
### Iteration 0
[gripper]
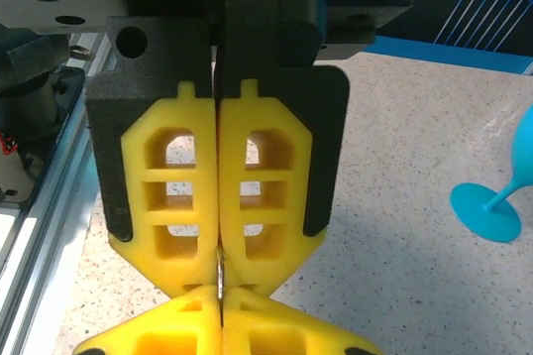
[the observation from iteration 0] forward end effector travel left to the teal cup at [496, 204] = 27.5 centimeters

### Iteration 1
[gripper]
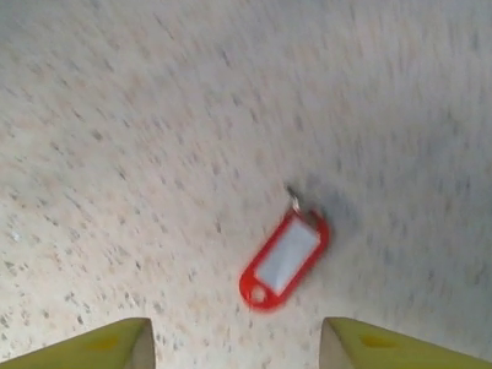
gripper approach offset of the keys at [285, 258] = 10.0 centimeters
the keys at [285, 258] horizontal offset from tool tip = Right: 2.2 centimeters
